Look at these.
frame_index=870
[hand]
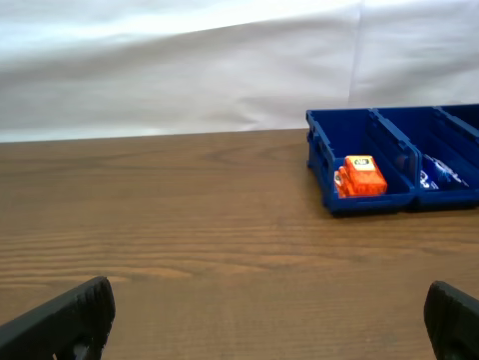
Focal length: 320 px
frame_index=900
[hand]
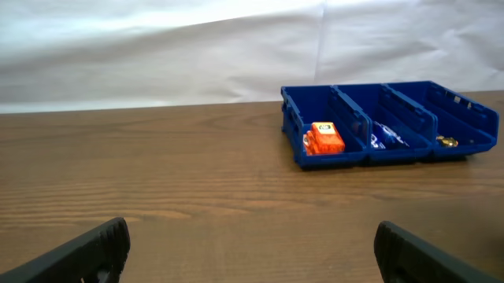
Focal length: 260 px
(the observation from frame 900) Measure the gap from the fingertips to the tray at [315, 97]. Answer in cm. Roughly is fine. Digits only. 42
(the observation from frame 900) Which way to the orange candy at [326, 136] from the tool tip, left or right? right
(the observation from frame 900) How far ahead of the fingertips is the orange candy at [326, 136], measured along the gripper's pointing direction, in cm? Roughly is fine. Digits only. 29
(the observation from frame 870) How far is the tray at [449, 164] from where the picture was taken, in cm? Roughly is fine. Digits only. 44
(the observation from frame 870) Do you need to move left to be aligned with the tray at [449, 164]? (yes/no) No
